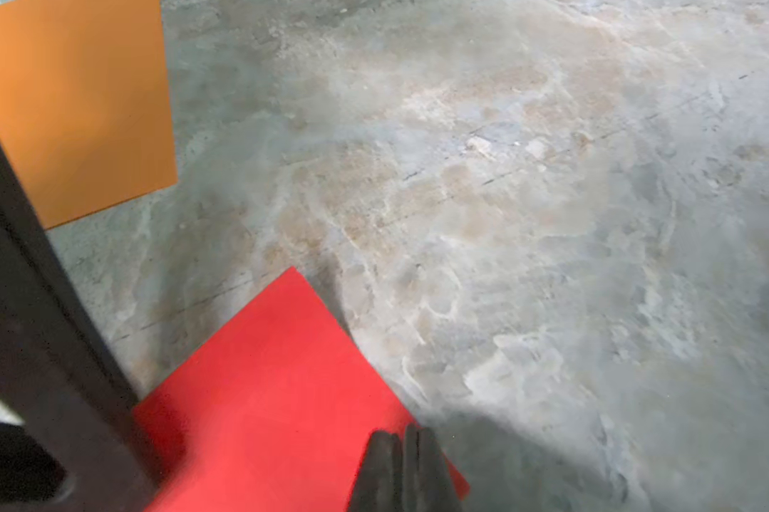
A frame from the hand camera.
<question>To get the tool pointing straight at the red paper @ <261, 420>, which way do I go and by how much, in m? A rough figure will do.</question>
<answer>Left by 0.03 m; up by 0.00 m</answer>
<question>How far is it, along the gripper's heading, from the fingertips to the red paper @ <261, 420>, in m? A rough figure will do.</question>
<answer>0.01 m</answer>
